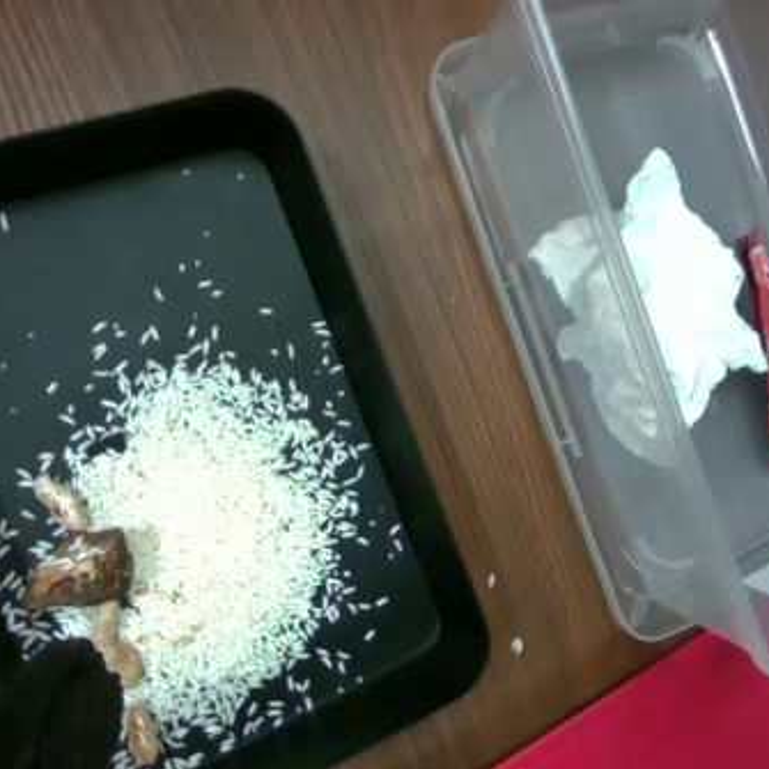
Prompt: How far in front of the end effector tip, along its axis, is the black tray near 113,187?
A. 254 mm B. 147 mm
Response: A. 254 mm

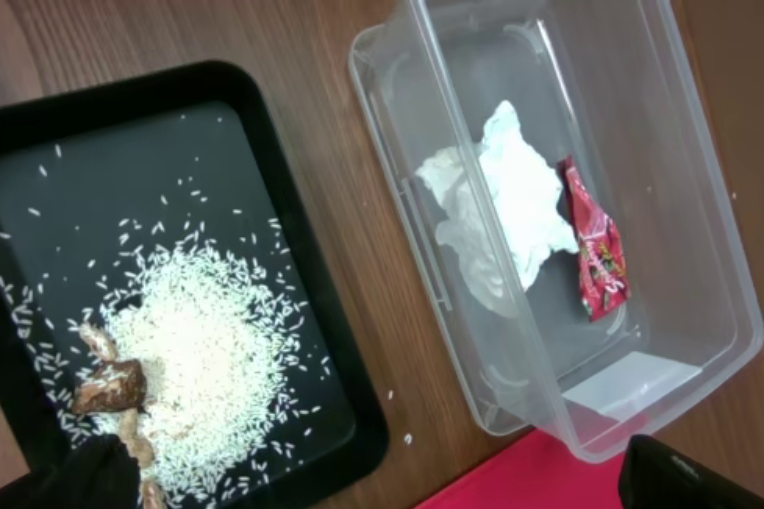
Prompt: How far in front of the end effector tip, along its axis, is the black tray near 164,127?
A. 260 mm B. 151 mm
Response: A. 260 mm

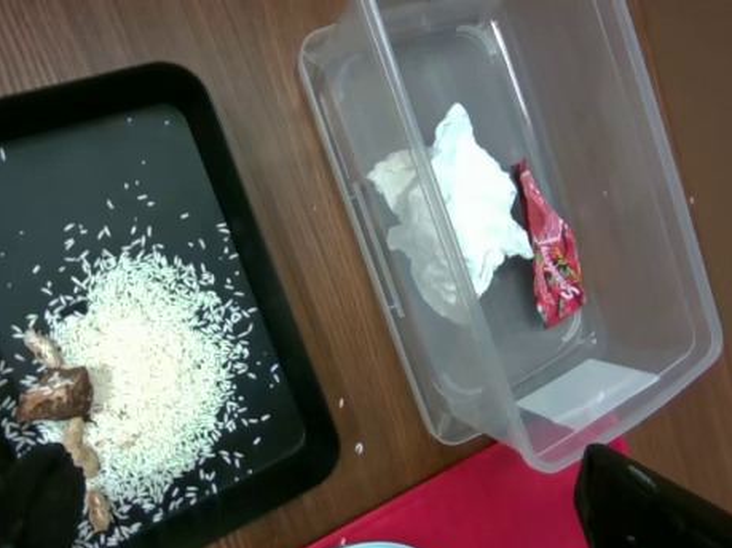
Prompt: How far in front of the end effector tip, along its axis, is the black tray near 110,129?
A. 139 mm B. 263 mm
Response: B. 263 mm

